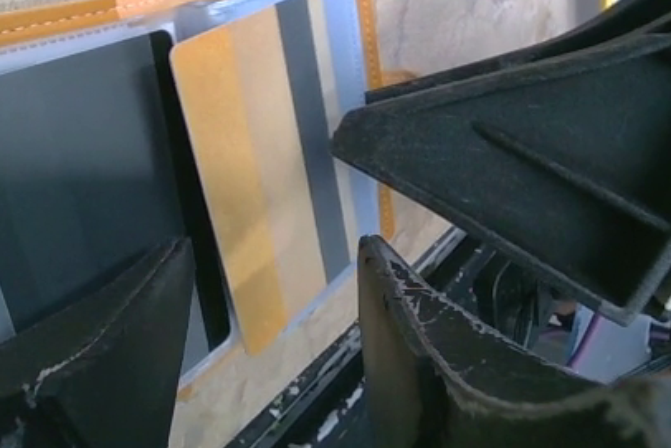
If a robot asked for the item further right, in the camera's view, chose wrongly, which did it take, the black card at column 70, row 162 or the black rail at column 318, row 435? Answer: the black card
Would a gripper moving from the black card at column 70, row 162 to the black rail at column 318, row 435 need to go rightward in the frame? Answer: yes
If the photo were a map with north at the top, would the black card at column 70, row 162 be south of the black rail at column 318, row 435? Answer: no
